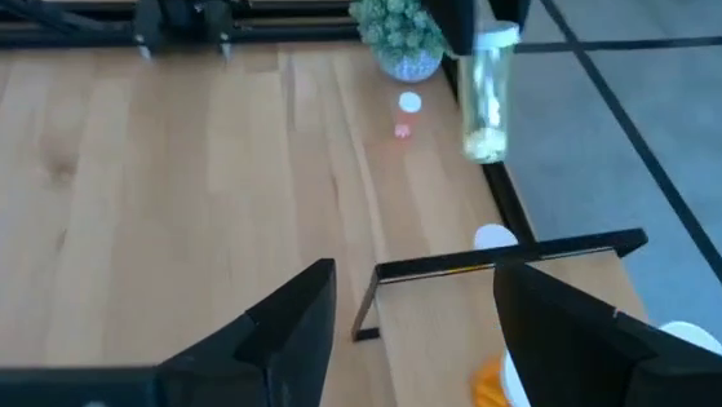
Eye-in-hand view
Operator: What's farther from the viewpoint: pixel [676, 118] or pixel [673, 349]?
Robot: Pixel [676, 118].
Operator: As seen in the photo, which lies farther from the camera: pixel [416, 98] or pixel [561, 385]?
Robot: Pixel [416, 98].
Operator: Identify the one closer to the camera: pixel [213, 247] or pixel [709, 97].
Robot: Pixel [213, 247].
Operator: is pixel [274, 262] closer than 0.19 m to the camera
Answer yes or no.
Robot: No.
